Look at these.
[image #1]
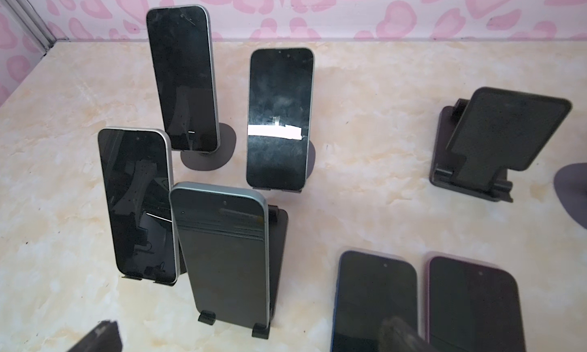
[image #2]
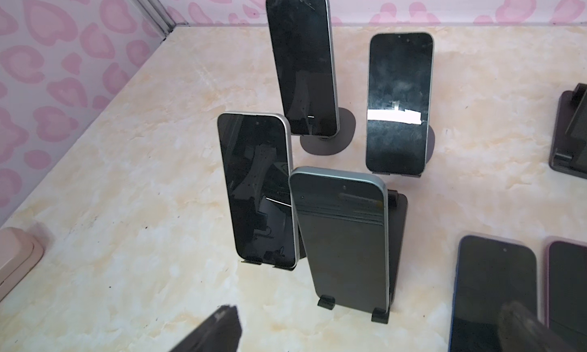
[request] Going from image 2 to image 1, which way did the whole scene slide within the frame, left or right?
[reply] left
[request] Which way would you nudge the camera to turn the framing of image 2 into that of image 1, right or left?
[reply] right
